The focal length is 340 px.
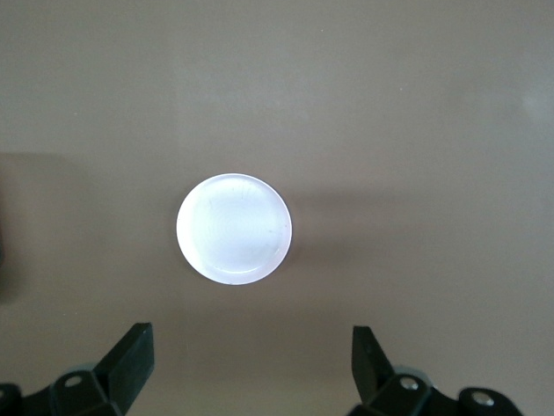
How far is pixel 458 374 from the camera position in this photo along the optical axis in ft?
2.028

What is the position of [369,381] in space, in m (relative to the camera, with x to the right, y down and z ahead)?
(0.033, 0.062, 0.121)

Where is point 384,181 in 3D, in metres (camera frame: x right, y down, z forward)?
(0.175, -0.043, 0.551)

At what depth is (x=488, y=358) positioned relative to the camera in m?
0.612

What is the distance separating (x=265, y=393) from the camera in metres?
0.624

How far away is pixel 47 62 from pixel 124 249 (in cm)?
30.9

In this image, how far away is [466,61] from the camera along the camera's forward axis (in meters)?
0.516

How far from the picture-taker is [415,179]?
0.551m

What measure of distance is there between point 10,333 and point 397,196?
71.5 cm

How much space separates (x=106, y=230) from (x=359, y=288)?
1.435 feet

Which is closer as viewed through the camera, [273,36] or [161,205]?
[273,36]

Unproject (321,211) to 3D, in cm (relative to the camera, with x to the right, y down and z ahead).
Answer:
(7.3, 0.6, 56.0)

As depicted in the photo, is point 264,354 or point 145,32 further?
point 264,354

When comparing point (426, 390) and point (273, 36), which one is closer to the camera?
point (426, 390)

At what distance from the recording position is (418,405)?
9.5cm

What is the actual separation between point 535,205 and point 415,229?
0.204 meters

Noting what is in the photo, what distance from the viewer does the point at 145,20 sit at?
504mm

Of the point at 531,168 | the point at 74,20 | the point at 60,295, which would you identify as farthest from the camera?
the point at 60,295

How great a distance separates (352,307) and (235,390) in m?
0.268

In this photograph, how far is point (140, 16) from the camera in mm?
503

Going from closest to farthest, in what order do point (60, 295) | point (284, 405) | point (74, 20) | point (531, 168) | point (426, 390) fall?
point (426, 390) < point (74, 20) < point (531, 168) < point (60, 295) < point (284, 405)

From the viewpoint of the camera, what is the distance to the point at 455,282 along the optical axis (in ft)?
1.917

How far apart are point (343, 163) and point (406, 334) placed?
0.329m
